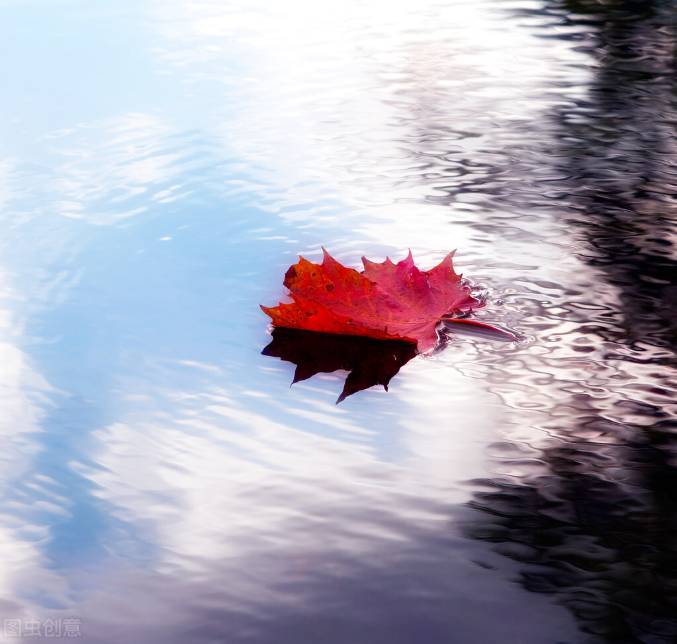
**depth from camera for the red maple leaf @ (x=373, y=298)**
49.8 centimetres

